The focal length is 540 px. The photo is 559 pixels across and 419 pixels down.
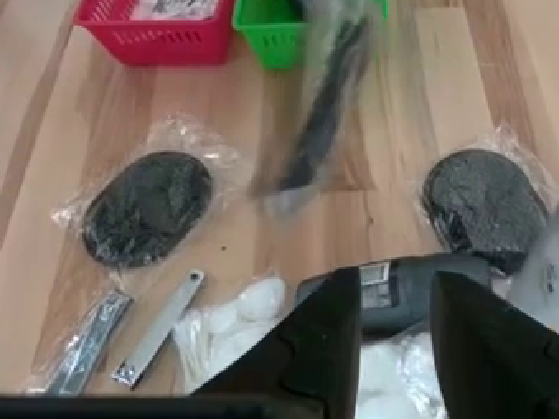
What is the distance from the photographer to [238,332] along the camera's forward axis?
0.988 feet

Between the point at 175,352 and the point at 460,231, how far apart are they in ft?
0.63

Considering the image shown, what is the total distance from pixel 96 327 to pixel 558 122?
1.136ft

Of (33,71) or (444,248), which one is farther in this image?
(33,71)

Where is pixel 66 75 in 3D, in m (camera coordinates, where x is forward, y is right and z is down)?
(0.474, -0.178, -0.114)

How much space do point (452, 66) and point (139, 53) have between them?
0.25 meters

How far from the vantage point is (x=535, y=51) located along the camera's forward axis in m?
0.41

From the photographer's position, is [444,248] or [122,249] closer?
[444,248]

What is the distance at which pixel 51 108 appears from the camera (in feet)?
1.50

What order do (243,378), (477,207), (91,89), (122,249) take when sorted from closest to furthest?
(243,378)
(477,207)
(122,249)
(91,89)

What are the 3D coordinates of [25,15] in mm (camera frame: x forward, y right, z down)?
(524, -234, -181)

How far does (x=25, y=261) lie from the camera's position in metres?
0.39

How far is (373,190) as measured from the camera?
369 mm

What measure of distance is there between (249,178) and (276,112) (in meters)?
0.06

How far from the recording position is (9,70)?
0.49 metres

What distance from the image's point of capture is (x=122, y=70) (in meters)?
0.47

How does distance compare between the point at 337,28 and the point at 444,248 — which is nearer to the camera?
the point at 337,28

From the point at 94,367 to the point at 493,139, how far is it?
303mm

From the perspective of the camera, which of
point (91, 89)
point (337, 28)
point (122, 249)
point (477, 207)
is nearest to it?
point (337, 28)

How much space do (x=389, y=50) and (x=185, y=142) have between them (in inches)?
7.18

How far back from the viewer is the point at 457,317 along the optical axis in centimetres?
8.3

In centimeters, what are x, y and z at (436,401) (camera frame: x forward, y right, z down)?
(26.3, 7.9, 9.7)

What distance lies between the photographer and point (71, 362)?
0.34 meters
